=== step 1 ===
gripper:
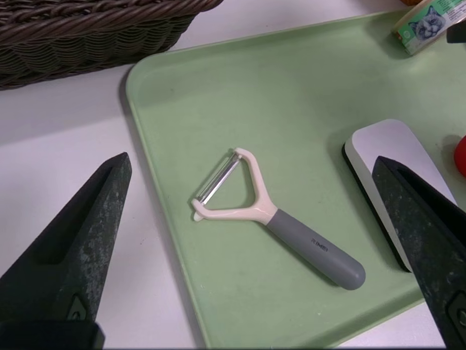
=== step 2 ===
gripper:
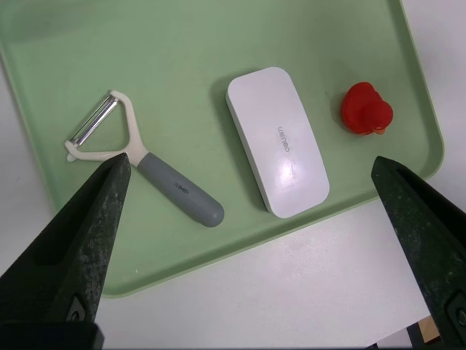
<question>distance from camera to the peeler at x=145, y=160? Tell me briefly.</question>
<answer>Roughly 27.0 cm from the viewpoint.</answer>
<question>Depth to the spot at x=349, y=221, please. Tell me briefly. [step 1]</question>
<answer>Around 28.1 cm.</answer>
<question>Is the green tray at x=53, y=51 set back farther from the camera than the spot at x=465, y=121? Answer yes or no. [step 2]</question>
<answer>No.</answer>
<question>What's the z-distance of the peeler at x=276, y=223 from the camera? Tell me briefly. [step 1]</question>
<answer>Estimated at 25.3 cm.</answer>
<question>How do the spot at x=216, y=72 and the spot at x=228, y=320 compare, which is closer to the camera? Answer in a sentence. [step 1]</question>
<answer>The spot at x=228, y=320 sits closer.</answer>
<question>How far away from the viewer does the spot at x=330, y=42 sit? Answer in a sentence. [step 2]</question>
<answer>The camera is 33.4 cm from the spot at x=330, y=42.</answer>
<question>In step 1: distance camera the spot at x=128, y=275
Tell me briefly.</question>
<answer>About 23.7 cm from the camera.</answer>
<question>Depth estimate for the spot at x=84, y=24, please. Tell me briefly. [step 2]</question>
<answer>Depth: 27.7 cm.</answer>
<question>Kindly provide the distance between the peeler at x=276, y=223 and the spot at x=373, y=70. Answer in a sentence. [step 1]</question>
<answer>I get 20.1 cm.</answer>
